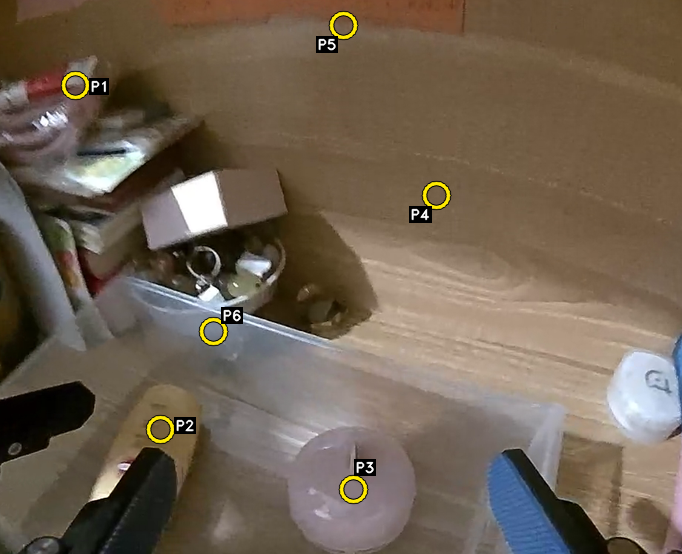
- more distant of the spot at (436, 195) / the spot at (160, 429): The spot at (436, 195).
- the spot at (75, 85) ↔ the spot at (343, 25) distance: 18cm.
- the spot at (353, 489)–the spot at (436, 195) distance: 19cm.
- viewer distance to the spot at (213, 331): 25cm.
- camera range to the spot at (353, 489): 18cm.
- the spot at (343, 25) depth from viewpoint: 25cm.
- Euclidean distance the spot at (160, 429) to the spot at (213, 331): 6cm.
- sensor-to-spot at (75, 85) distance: 26cm.
